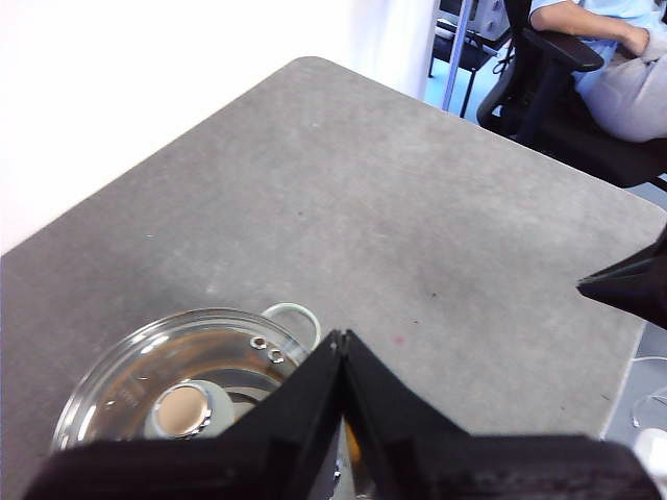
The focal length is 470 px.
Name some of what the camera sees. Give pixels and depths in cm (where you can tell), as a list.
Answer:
- lid (178,376)
- office chair (552,73): 125.3 cm

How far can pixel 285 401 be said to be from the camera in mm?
90

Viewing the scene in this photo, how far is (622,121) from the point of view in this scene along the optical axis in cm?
129.2

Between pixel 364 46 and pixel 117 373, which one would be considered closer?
pixel 117 373

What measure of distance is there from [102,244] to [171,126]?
0.783ft

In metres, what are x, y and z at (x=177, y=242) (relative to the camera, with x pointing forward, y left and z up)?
(0.707, 0.244, 0.013)

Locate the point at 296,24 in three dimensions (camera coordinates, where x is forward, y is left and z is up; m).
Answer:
(0.947, 0.089, 0.451)

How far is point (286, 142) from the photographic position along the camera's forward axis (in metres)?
0.856

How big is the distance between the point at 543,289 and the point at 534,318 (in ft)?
0.177

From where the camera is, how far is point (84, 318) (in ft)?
2.061

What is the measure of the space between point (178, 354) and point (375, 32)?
0.994m

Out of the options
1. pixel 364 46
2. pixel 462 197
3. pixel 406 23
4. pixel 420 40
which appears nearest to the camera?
pixel 462 197

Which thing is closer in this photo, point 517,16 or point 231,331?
point 231,331

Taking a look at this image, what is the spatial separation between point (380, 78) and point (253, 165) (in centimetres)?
66.8

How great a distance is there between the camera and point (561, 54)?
1178mm

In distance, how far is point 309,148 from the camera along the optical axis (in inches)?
33.37

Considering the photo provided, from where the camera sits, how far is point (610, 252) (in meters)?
0.722

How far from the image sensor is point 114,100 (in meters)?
0.690
